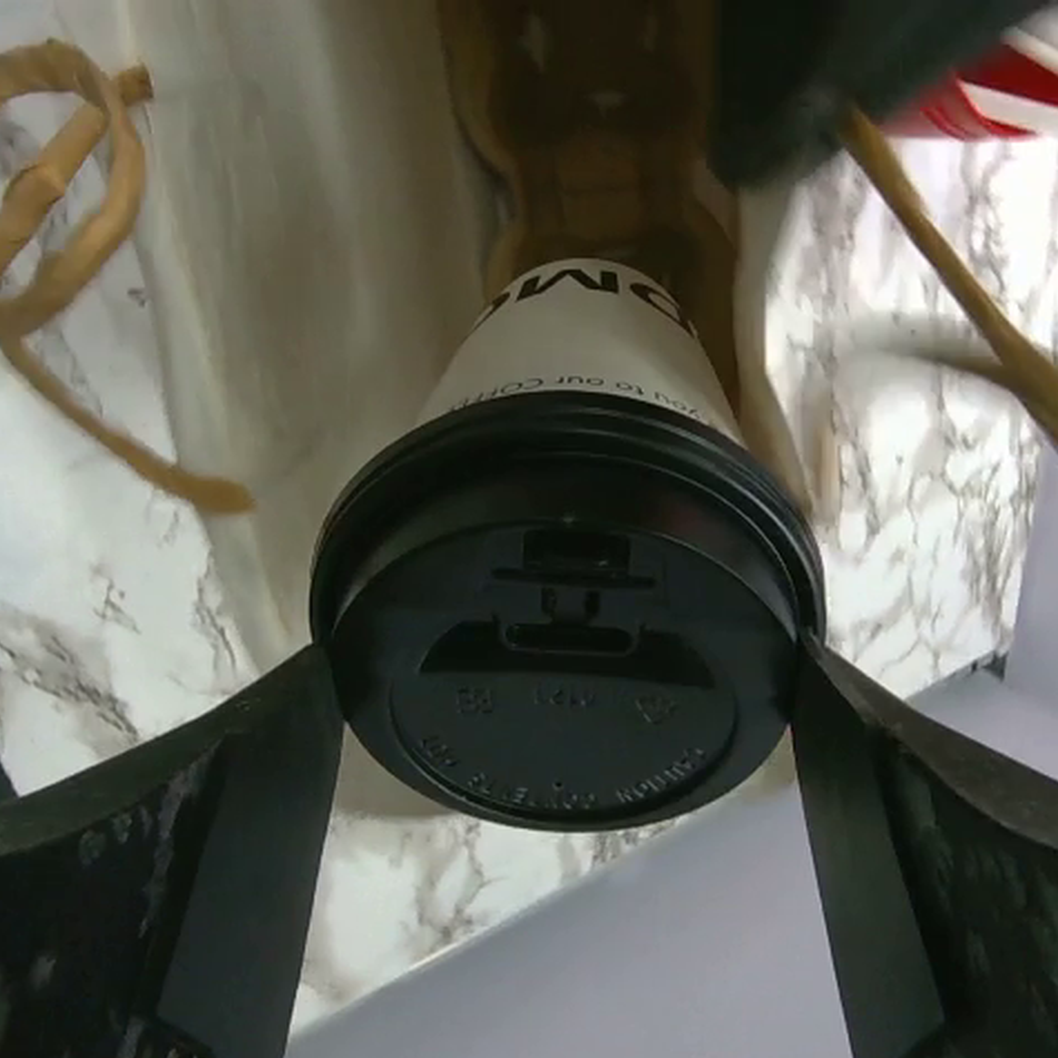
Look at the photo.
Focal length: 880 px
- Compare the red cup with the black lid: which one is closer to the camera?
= black lid
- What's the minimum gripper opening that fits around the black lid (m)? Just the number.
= 0.082
